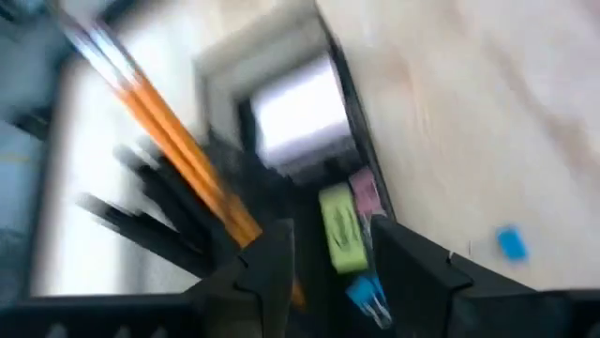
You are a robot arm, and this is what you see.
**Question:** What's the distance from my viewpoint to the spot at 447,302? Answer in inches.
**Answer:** Somewhere near 2.4 in.

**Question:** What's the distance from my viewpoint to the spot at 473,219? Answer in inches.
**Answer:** Somewhere near 6.6 in.

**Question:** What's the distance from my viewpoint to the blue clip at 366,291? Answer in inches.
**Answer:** Somewhere near 6.7 in.

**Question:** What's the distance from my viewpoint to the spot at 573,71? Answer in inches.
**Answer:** Somewhere near 6.5 in.

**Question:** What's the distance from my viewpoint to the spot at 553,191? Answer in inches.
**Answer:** Somewhere near 6.1 in.

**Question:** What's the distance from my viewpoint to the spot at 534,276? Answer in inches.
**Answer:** Somewhere near 5.9 in.

